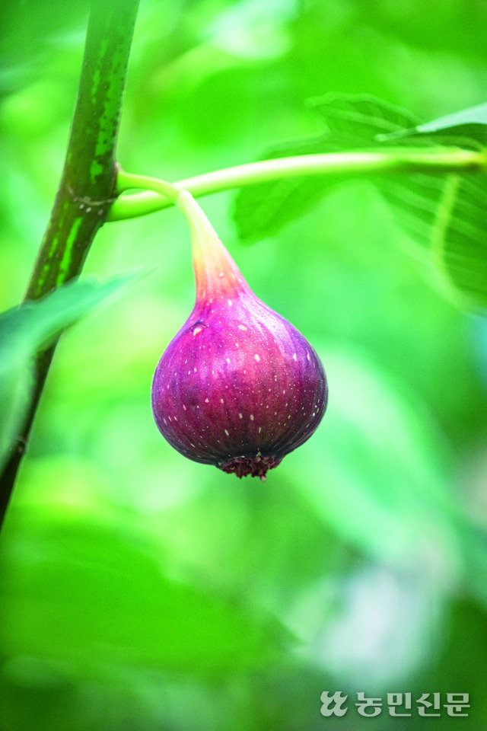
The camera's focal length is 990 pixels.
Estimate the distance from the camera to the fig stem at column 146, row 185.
It's about 25.8 centimetres away.

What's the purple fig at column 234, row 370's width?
Looks like 4.2 centimetres.

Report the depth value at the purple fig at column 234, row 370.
24.6 centimetres.

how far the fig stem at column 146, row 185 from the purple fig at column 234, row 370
Around 5.5 centimetres, point to point.

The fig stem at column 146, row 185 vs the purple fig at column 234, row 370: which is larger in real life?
The purple fig is the bigger object.

